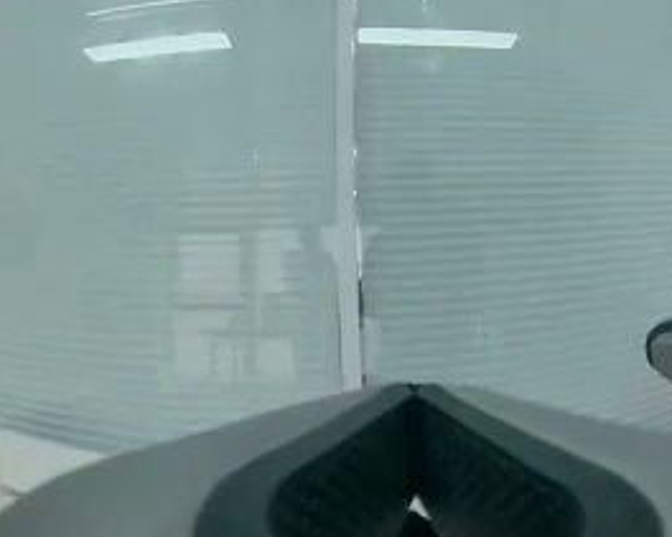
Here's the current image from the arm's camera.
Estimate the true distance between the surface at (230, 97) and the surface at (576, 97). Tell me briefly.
The surface at (230, 97) and the surface at (576, 97) sit about 27.3 inches from each other.
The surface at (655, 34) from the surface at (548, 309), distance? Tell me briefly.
The surface at (548, 309) lies at a distance from the surface at (655, 34) of about 28.7 inches.
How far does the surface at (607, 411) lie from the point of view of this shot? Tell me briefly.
The range from the camera to the surface at (607, 411) is 24.2 inches.
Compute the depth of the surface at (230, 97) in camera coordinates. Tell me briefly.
The distance from the camera to the surface at (230, 97) is 26.5 inches.
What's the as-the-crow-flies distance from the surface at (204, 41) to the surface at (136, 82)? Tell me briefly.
The straight-line distance between the surface at (204, 41) and the surface at (136, 82) is 6.3 inches.
